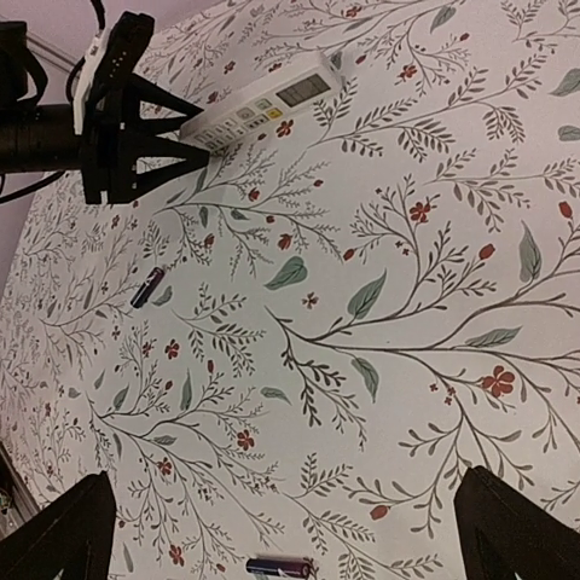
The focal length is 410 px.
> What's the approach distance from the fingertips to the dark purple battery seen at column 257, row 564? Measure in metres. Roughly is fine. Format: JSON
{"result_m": 0.07}
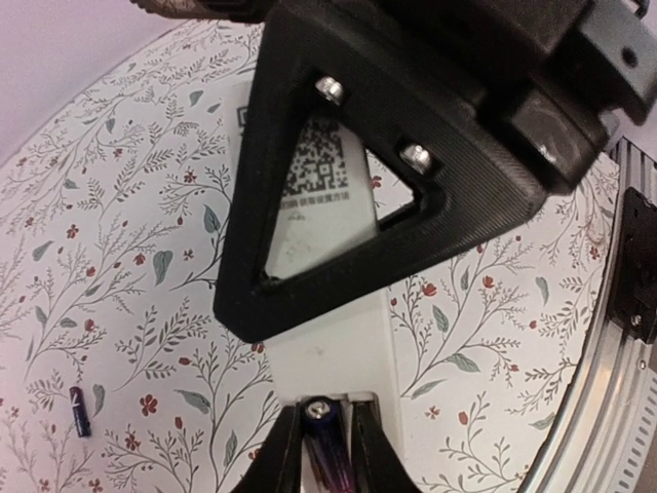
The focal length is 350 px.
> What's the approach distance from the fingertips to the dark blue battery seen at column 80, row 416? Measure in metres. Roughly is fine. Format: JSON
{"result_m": 0.07}
